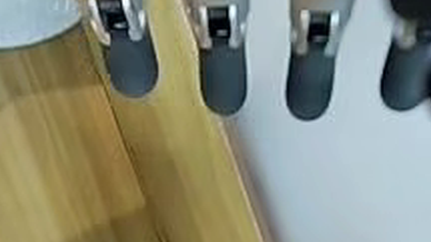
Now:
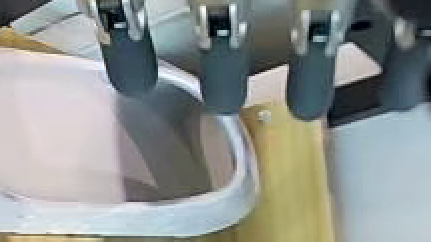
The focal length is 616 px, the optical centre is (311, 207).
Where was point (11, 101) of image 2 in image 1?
out of view
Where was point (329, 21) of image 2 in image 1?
on the gripper
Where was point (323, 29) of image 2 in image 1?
on the gripper
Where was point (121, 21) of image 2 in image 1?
on the gripper
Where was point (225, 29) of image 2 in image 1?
on the gripper
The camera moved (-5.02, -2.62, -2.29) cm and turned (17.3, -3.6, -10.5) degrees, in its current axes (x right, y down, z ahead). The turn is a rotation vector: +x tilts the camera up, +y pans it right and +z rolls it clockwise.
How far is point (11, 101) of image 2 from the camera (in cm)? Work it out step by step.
Match in image 1: out of view, so can't triangulate
Depth by eye ≈ 27.0 cm
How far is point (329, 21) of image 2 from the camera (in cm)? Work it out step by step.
Match in image 1: it moves with the camera, so can't triangulate
Depth by eye ≈ 14.4 cm
